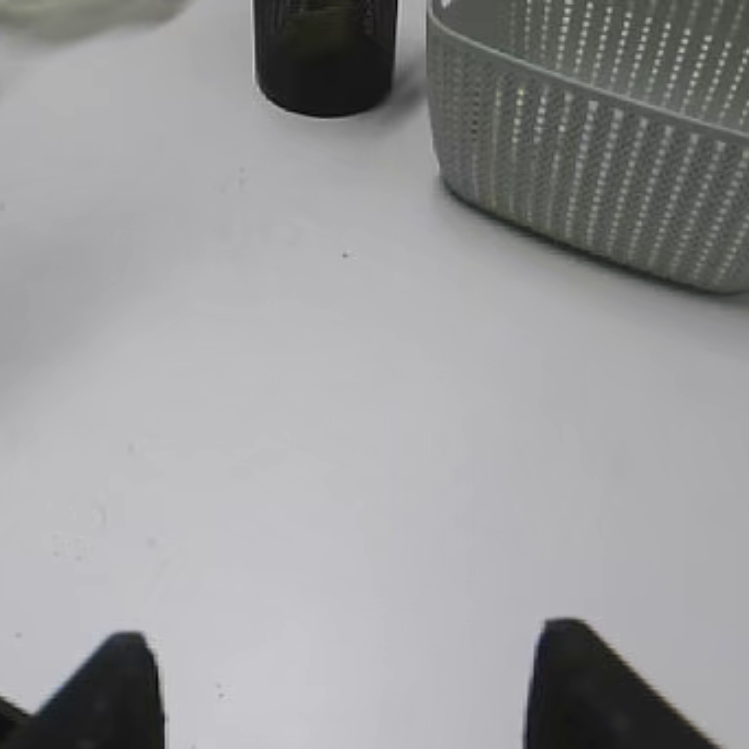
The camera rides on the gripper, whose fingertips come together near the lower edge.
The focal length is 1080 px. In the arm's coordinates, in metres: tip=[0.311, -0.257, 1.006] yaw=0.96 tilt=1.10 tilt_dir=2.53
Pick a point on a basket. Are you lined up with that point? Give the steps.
Basket: pixel (666, 137)
Where the gripper would land if it went straight down: below the picture
Offset right in the picture ≈ 0.135 m
Offset up in the picture ≈ 0.327 m
Picture right, in the arm's axes = (cos(yaw), sin(yaw)) = (cos(0.96), sin(0.96)) = (0.574, 0.819)
Picture up, in the arm's axes = (-sin(yaw), cos(yaw)) = (-0.819, 0.574)
Move = offset right · picture right + offset up · picture up = 0.135 · (0.574, 0.819) + 0.327 · (-0.819, 0.574) = (-0.190, 0.298) m
Goal = tip + move = (0.311, -0.257) + (-0.190, 0.298) = (0.121, 0.041) m
Length of the move = √((-0.190)² + 0.298²) = 0.353 m
Lined up (within 0.02 m)? 0.353 ≥ 0.02, so no
